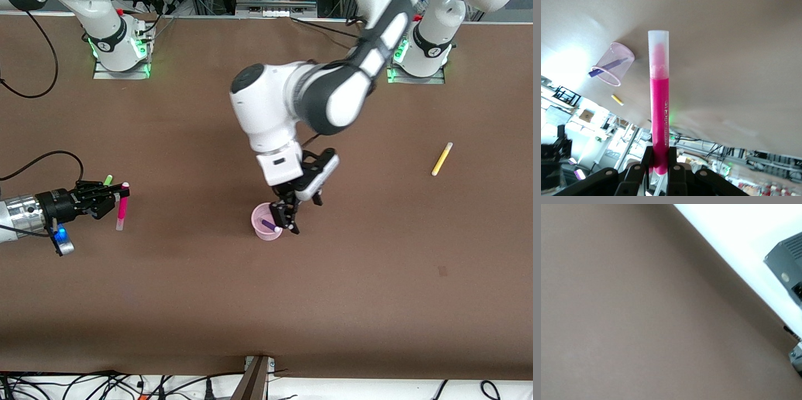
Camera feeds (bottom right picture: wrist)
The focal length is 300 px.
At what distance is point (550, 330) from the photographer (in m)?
0.418

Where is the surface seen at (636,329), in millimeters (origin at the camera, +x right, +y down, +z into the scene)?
(-54, 43, 454)

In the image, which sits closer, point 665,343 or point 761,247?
point 665,343

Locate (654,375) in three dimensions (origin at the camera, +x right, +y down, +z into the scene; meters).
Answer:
(-0.025, 0.106, 0.432)

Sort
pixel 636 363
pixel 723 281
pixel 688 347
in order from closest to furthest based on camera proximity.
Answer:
pixel 636 363, pixel 688 347, pixel 723 281

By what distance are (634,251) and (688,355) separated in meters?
0.197

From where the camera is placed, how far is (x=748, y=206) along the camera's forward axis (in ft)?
2.128

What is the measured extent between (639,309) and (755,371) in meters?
0.202

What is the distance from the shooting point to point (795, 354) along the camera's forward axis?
502 millimetres

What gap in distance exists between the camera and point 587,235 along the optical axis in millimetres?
503

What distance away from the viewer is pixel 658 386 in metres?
0.427

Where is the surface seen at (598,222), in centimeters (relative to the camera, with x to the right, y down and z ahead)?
(-13.0, -13.9, 52.0)

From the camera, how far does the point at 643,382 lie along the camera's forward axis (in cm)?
42.3

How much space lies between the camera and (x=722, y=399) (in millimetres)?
443

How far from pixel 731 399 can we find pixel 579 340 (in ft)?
0.775

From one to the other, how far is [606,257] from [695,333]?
0.629ft

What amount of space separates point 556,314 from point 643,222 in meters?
0.233

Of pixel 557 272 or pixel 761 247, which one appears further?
pixel 761 247

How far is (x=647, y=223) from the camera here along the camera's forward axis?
1.794ft

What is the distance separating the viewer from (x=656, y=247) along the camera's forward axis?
530 millimetres

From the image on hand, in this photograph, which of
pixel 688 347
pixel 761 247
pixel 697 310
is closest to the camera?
pixel 688 347

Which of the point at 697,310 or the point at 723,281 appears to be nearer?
the point at 697,310

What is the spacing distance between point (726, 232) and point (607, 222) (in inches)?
9.15
